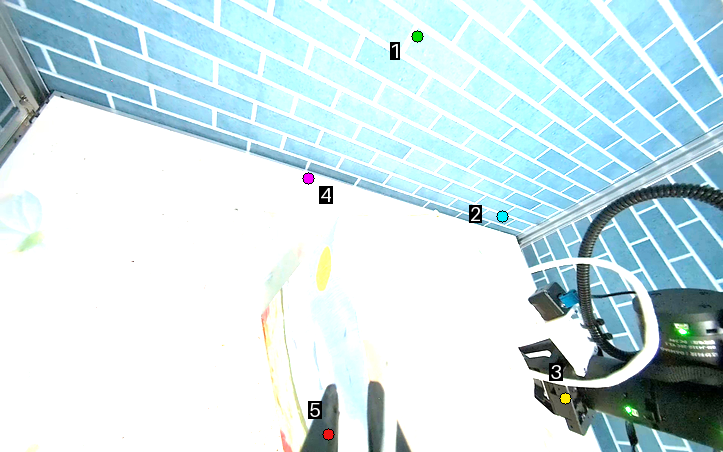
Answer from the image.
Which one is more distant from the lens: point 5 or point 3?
Point 3.

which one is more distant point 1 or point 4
Point 4.

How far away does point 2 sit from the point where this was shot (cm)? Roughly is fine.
80 cm.

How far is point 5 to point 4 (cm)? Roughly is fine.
51 cm.

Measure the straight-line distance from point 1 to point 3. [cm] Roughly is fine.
47 cm.

